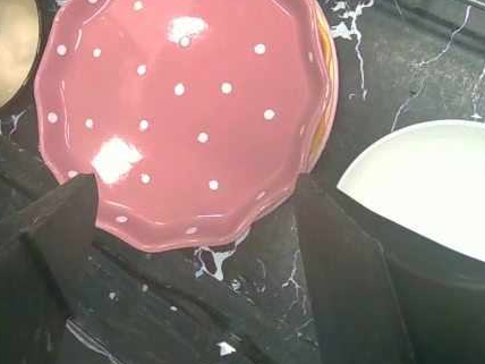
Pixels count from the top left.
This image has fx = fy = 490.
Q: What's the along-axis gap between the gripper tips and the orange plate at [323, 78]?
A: 4.0 inches
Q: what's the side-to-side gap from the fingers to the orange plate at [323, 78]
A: right by 2.7 inches
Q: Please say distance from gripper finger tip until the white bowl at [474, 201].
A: 6.1 inches
